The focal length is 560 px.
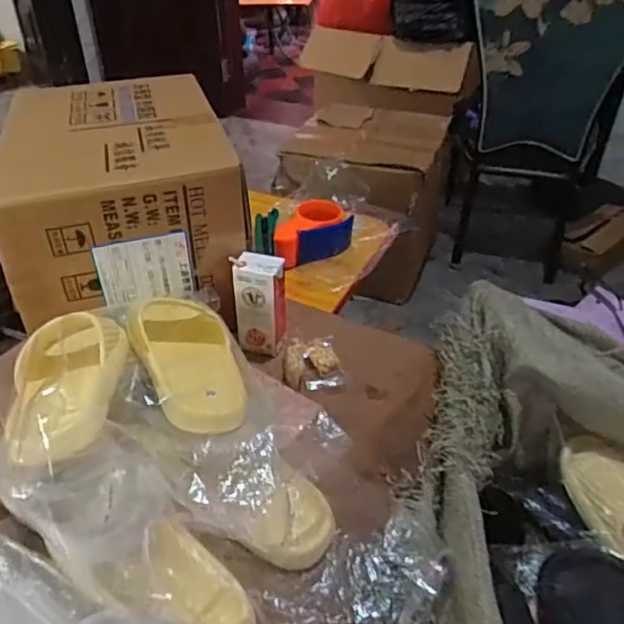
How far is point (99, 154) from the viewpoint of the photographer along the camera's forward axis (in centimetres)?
63.3

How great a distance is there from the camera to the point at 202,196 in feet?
2.020

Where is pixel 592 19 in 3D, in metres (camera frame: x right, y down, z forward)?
(0.625, -0.658, 1.271)

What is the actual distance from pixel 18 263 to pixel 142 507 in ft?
1.012

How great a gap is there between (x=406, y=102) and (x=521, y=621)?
1658 millimetres

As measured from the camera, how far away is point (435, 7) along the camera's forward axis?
174.4 centimetres

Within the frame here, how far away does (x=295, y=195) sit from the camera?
101.3 cm

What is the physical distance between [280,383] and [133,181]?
0.284 metres

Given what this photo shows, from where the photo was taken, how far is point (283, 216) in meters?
0.941

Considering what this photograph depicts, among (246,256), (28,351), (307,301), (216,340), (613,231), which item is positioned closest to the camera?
(28,351)

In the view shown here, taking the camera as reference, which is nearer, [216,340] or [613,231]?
[216,340]

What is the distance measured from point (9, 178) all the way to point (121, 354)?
231 millimetres

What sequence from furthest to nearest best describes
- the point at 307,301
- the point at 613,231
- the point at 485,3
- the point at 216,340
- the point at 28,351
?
the point at 613,231 → the point at 485,3 → the point at 307,301 → the point at 216,340 → the point at 28,351

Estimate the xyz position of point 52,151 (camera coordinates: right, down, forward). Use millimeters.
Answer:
(-307, -190, 637)

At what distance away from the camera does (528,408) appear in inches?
25.74

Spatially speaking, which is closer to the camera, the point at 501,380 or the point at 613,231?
the point at 501,380

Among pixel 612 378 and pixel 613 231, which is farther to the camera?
pixel 613 231

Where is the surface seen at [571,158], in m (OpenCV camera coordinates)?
(0.663, -0.397, 1.473)

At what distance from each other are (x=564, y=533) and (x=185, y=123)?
62.6cm

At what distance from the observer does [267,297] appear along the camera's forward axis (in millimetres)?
665

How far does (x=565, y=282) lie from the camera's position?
1.530 meters

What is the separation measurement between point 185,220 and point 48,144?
20.4 cm

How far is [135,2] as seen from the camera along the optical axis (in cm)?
241.8
